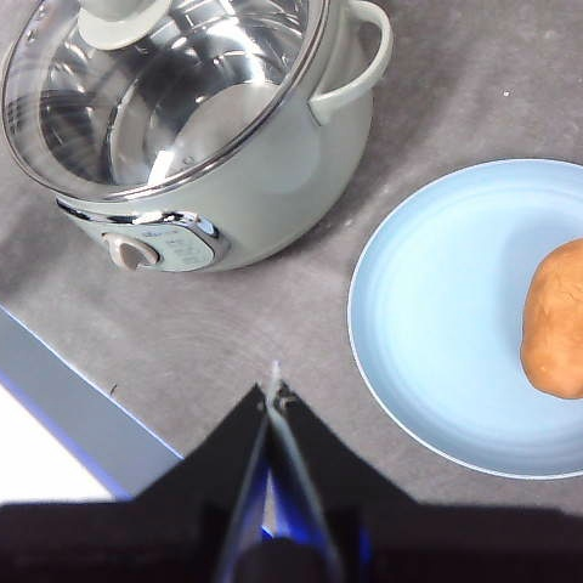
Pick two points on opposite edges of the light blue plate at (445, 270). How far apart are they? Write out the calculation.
Physical size ≈ 19.7 cm
Edge pixels: (499, 162), (499, 474)
Apparent size = 474 − 162 = 312 px
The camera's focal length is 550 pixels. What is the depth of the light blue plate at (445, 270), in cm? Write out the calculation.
Depth = focal length × physical size / apparent size = 550 × 19.7 / 312 = 34.7 cm
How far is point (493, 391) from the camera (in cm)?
33.7
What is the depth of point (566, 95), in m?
0.390
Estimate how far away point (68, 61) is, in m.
0.416
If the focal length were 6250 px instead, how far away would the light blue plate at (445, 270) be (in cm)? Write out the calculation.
Depth = focal length × physical size / apparent size = 6250 × 19.7 / 312 = 394.6 cm
